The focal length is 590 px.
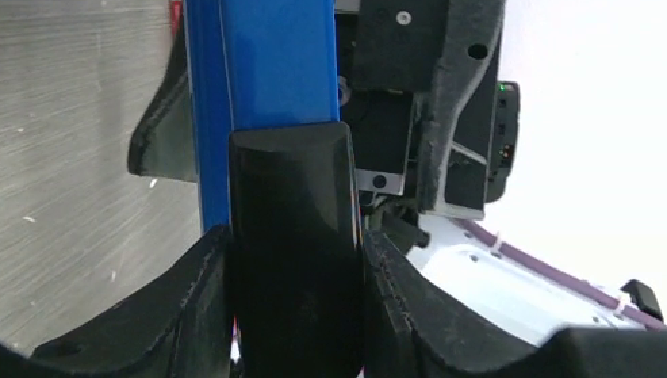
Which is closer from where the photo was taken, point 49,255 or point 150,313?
point 150,313

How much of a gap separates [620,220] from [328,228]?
0.729 m

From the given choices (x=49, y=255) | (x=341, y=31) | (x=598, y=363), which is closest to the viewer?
(x=598, y=363)

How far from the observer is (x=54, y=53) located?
30.4 centimetres

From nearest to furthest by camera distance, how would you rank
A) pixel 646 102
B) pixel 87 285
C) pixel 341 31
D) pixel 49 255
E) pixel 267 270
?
pixel 267 270, pixel 341 31, pixel 49 255, pixel 87 285, pixel 646 102

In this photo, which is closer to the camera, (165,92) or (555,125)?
(165,92)

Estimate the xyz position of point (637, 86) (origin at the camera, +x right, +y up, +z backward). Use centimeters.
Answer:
(35.9, 12.2, -70.2)

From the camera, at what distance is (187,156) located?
209 mm

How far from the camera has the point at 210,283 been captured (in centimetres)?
10.6

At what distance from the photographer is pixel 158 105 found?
0.626 ft

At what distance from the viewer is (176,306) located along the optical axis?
0.089 m

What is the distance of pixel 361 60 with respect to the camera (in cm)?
25.1

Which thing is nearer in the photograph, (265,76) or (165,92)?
(265,76)

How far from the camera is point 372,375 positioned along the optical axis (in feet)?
0.367

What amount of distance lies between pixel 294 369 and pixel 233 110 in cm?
5.8

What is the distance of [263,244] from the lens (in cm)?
12.2

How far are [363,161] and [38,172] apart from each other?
0.592 ft

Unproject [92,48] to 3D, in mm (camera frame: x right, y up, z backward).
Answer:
(-146, 85, -342)

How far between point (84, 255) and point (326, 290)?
299mm

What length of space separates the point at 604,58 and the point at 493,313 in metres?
0.451

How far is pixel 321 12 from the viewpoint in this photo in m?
0.122

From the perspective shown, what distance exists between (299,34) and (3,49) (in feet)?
0.679

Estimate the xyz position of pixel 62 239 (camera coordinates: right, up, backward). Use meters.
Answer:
(-0.164, -0.030, -0.346)
